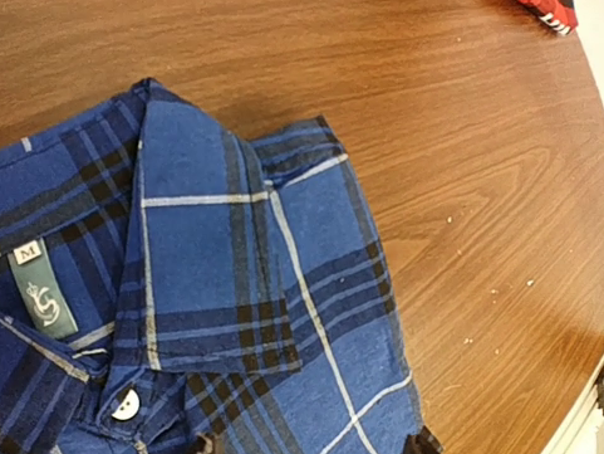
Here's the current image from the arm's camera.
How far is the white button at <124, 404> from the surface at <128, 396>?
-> 0.3 cm
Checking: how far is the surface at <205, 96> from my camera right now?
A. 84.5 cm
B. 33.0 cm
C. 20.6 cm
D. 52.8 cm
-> C.
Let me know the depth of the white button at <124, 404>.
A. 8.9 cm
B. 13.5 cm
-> B.
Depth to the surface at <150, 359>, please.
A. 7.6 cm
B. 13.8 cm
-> B.
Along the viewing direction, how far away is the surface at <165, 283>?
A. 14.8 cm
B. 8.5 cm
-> A.
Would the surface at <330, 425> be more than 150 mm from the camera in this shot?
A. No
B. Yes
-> B.
